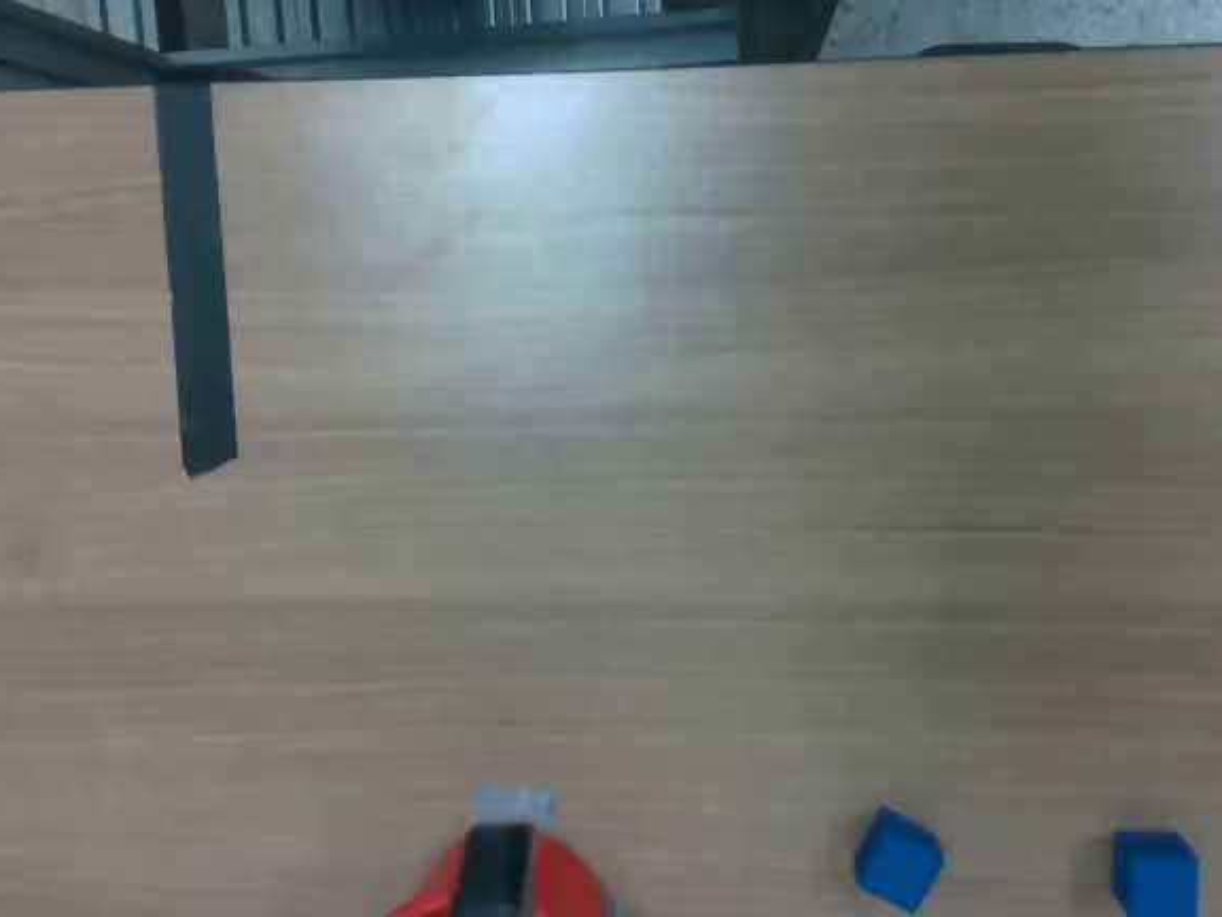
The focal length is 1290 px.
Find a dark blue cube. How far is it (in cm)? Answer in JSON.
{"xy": [900, 858], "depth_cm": 50.3}
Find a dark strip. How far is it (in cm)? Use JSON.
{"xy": [183, 111], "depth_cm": 52.1}
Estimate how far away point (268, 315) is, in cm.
52.7
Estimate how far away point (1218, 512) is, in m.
0.505
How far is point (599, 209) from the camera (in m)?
0.511
